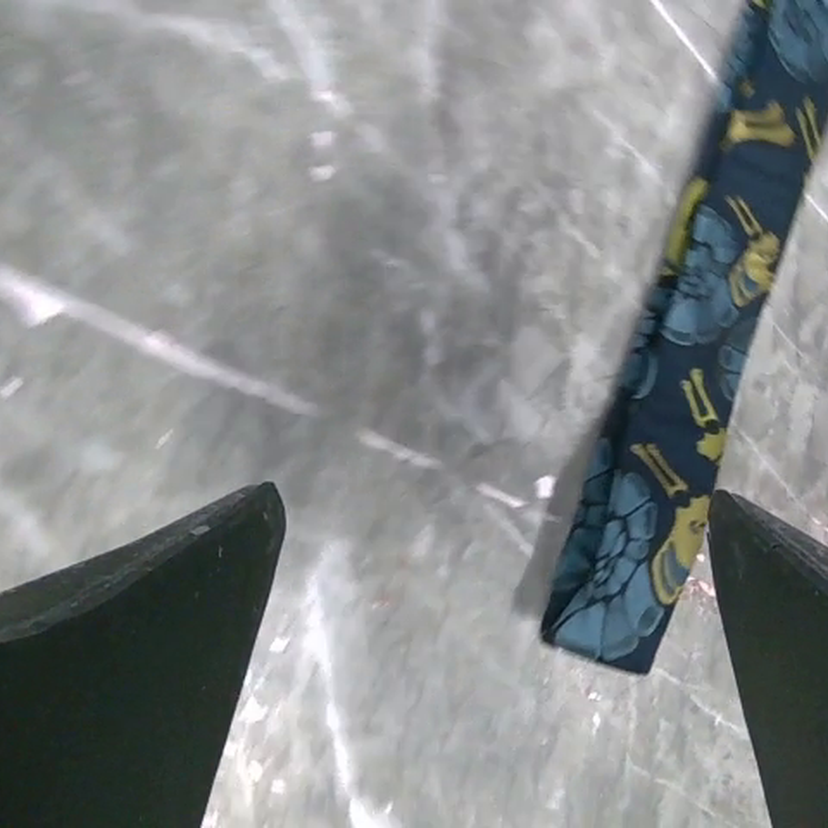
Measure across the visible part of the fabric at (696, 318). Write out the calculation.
Physical size: about 3.6 cm
Endpoints: (645, 302), (750, 336)
Size in the image = sqrt((750 - 645)^2 + (336 - 302)^2) = 110 px
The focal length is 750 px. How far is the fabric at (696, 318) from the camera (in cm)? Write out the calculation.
Distance from the camera = focal length * physical size / size in the image = 750 * 3.6 / 110 = 24.5 cm
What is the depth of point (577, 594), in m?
0.228
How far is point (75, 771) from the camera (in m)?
0.082
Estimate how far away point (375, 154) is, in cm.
23.4
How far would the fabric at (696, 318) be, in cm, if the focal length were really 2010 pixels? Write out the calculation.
Distance from the camera = focal length * physical size / size in the image = 2010 * 3.6 / 110 = 65.8 cm
